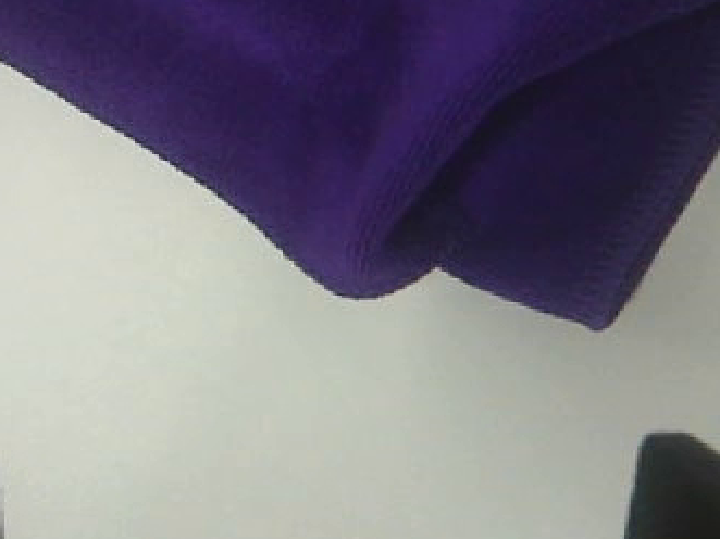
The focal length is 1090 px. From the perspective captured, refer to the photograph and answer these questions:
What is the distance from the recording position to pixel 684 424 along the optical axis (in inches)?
9.52

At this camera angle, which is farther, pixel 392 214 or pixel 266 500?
pixel 266 500

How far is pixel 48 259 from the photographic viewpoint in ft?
0.881

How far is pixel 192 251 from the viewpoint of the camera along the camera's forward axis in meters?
0.259

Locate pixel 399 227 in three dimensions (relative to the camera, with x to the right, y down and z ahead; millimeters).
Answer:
(8, -8, 217)

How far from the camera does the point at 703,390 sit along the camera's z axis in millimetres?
239

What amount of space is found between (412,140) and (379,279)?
29 mm

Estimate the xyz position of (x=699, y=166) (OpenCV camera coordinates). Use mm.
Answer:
(67, -21, 220)

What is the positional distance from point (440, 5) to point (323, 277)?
0.059m

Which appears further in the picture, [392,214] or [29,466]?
[29,466]

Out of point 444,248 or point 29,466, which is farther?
point 29,466

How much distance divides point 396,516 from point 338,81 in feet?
0.343

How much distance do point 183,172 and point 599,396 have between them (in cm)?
10.8

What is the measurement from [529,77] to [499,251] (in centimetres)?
4.1

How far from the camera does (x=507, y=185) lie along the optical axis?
0.226 metres

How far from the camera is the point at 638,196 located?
0.222 meters

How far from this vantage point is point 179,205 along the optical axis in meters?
0.257

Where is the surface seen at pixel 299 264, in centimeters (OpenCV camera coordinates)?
(-1.3, -0.1, 22.9)

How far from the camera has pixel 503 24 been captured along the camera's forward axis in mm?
201

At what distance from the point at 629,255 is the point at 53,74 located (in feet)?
0.440

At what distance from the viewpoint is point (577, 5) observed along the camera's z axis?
0.650 feet
